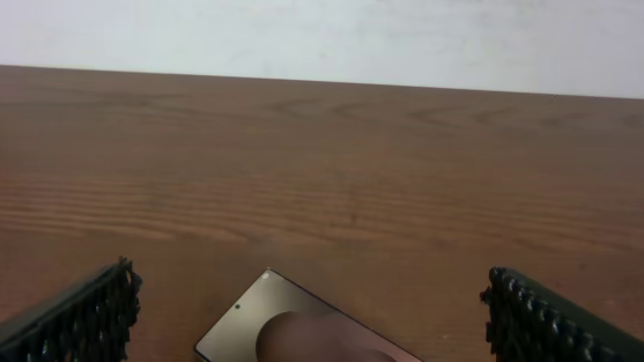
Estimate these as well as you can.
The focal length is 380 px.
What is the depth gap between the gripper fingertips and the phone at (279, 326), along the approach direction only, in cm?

10.2 centimeters.

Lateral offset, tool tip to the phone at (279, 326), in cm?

2.7 centimeters left.

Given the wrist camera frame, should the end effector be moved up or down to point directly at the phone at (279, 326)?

Down.

